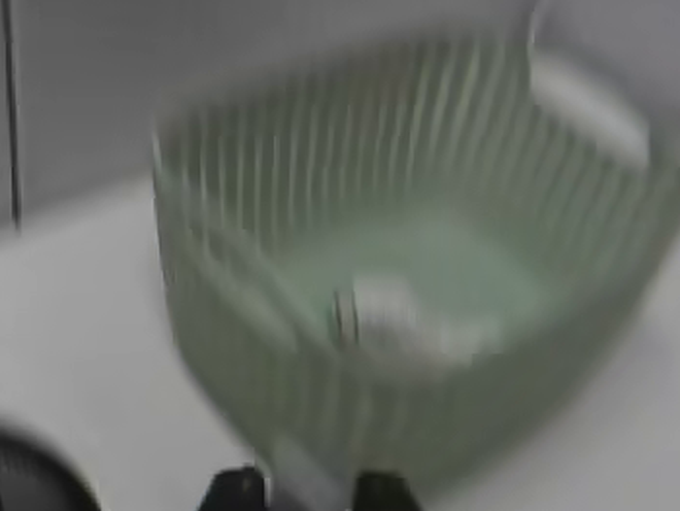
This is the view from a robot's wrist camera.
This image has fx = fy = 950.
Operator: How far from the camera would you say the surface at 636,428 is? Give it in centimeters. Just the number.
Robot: 38.5
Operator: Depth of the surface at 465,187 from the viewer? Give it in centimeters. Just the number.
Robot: 47.4
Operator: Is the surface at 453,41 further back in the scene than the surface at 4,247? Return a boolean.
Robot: True
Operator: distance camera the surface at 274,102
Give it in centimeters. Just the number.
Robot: 43.1
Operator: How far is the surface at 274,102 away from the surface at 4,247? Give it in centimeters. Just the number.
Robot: 13.4
